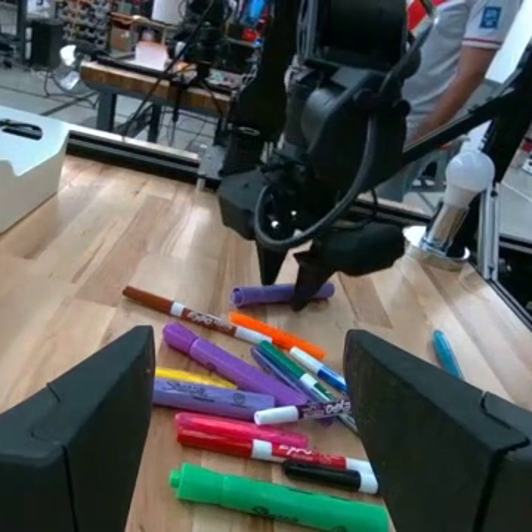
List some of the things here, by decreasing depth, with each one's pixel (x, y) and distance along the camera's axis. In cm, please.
brown marker: [170, 308], 41.6 cm
orange marker: [280, 337], 41.0 cm
green marker: [269, 350], 38.8 cm
blue pen: [315, 392], 35.3 cm
pink highlighter: [216, 426], 29.4 cm
red marker: [243, 448], 28.9 cm
black marker: [353, 481], 28.1 cm
green marker: [315, 510], 25.4 cm

